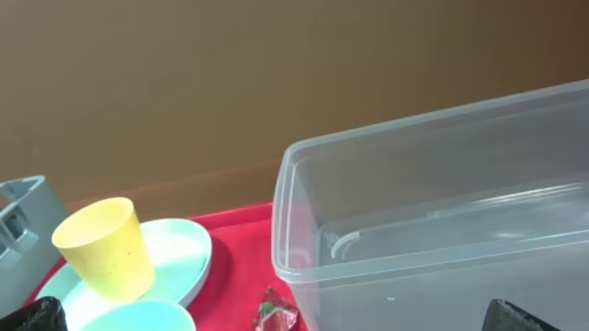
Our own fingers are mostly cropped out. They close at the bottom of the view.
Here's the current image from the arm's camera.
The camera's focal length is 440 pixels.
Is the fingertip distance to the red tray at (x=222, y=307) shorter than 510 millimetres?

yes

Report the distance the cup at (x=98, y=240) lies ahead of the fingertips along the gripper's heading. Reply in plain English.

Approx. 232 millimetres.

Do we move right or left to line up with the cup at (x=98, y=240)? Reply in plain English.

Left, that's it.

